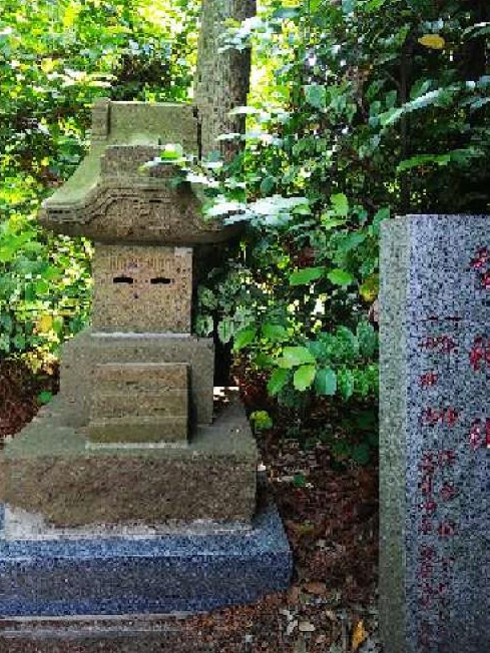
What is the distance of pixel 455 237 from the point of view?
2097mm

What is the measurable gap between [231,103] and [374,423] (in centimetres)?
281

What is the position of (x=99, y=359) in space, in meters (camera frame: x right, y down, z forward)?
(-0.82, 0.18, 3.39)

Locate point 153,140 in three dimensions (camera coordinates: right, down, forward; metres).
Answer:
(-0.54, -1.11, 3.52)

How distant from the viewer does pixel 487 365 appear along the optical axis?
2174 millimetres

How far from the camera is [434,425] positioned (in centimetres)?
219

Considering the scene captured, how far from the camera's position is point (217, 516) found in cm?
321

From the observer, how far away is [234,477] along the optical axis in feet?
10.4

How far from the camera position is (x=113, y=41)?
5.43 m

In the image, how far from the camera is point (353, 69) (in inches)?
116

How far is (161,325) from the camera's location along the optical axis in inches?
140

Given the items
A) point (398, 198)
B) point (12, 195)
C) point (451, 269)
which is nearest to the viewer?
point (451, 269)

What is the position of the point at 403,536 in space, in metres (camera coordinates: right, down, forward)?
(0.60, 0.79, 2.29)

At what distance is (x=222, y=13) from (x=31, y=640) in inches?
181

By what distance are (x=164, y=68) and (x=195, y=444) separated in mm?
4620

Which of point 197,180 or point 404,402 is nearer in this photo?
point 404,402

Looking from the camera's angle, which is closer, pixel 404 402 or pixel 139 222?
pixel 404 402

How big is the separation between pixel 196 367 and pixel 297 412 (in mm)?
1655

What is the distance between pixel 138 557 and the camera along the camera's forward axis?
3020mm

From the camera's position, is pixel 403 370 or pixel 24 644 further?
pixel 24 644

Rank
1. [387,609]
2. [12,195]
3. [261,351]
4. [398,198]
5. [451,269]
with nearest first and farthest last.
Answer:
1. [451,269]
2. [387,609]
3. [398,198]
4. [261,351]
5. [12,195]

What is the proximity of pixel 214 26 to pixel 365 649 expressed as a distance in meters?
4.52

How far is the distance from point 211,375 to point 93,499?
3.01ft
